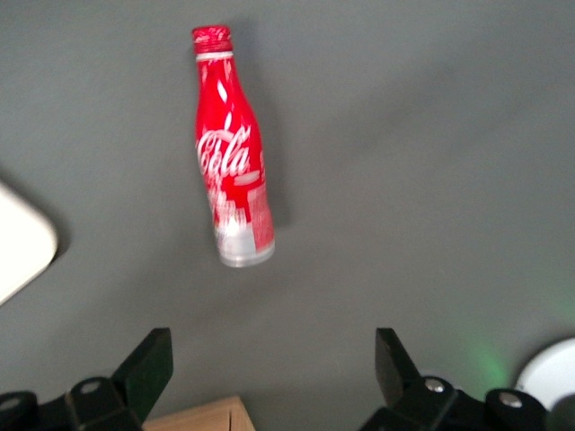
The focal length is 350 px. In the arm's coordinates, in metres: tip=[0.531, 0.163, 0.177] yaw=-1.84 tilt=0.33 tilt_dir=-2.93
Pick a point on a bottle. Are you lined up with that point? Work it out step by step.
Bottle: at (228, 141)
Where the gripper would land: (252, 209)
Error right in the image ≈ -0.014 m
Error up in the image ≈ 0.058 m
Image right, in the arm's axes = (cos(yaw), sin(yaw)) = (cos(-1.84), sin(-1.84)) = (-0.266, -0.964)
Image up, in the arm's axes = (-sin(yaw), cos(yaw)) = (0.964, -0.266)
Move = error right · image right + error up · image up = -0.014 · (-0.266, -0.964) + 0.058 · (0.964, -0.266) = (0.060, -0.002) m
Goal = tip + move = (0.531, 0.163) + (0.060, -0.002) = (0.591, 0.161) m
Length of the move = √(0.060² + (-0.002)²) = 0.060 m
Lined up (within 0.02 m)? 0.060 ≥ 0.02, so no
